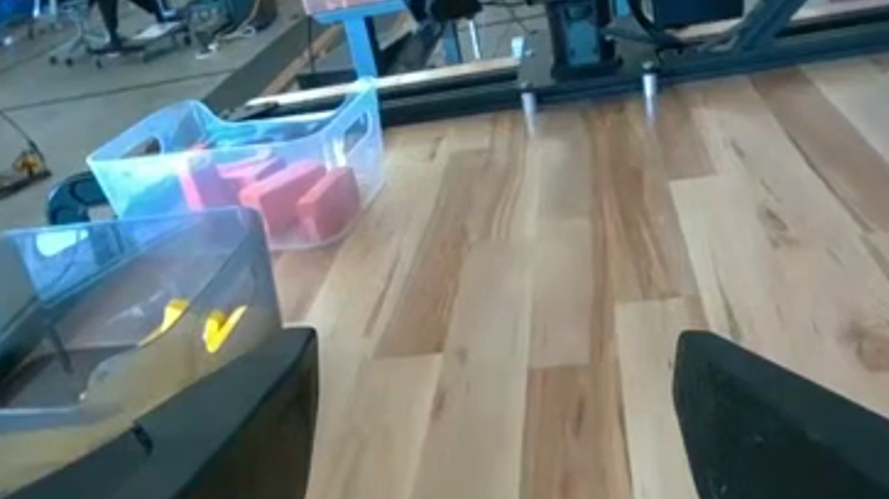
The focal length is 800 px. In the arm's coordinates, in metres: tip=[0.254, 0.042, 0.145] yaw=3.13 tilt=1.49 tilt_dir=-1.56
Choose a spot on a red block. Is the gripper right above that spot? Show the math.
Red block: at (326, 209)
Where the gripper would land: below the picture
Offset right in the picture ~ -0.120 m
Offset up in the picture ~ 0.413 m
Picture right, in the arm's axes = (cos(yaw), sin(yaw)) = (cos(3.13), sin(3.13)) = (-1.000, 0.012)
Picture up, in the arm's axes = (-sin(yaw), cos(yaw)) = (-0.012, -1.000)
Move = offset right * picture right + offset up * picture up = -0.120 * (-1.000, 0.012) + 0.413 * (-0.012, -1.000) = (0.115, -0.414) m
New position = tip + move = (0.254, 0.042) + (0.115, -0.414) = (0.369, -0.372) m
Length of the move = sqrt(0.115**2 + (-0.414)**2) = 0.430 m
Lined up (within 0.02 m)? 0.430 >= 0.02, so no
